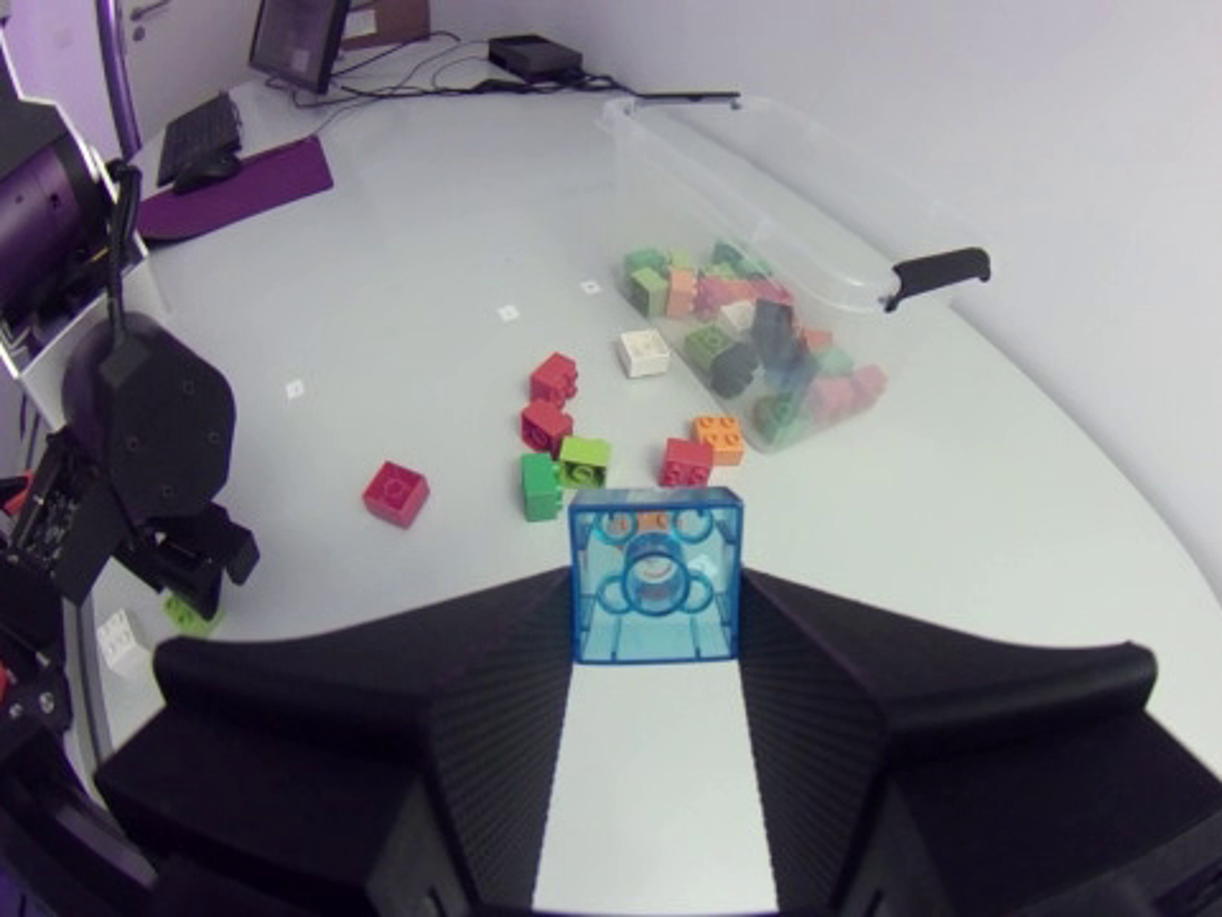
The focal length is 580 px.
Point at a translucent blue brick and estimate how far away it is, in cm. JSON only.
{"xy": [655, 538], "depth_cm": 10.0}
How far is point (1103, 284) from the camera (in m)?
0.458
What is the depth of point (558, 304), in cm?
51.0
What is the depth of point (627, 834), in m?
0.247
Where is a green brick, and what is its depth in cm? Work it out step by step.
Location: (538, 469)
Edges: (537, 455), (545, 518)
Span in the image = sqrt((545 - 537)**2 + (518 - 455)**2) = 64 px
True span ~ 4.0 cm
Depth = focal length * true span / span in the image = 580 * 4.0 / 64 = 36.2 cm
